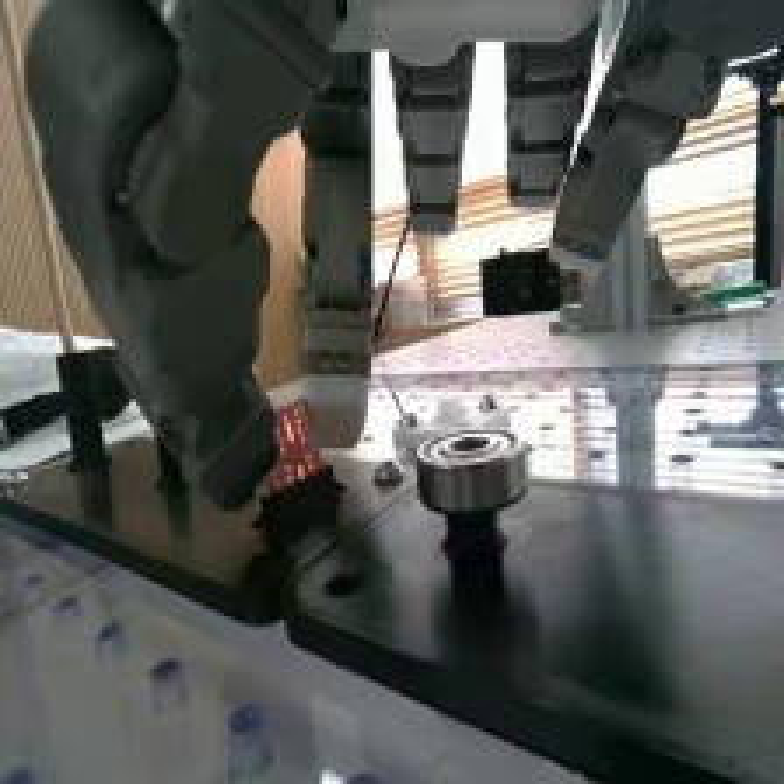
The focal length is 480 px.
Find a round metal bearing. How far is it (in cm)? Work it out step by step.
Position in the image: (470, 470)
Edges: (418, 474), (526, 474)
Size in pixels = 526 - 418 = 108 px
True size ≈ 2.2 cm
Depth = focal length × true size / size in pixels = 480 × 2.2 / 108 = 9.8 cm
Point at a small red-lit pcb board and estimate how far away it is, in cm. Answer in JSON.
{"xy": [299, 446], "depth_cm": 14.4}
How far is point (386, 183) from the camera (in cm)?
341.2
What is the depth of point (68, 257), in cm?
221.1
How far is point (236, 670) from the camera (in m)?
0.091
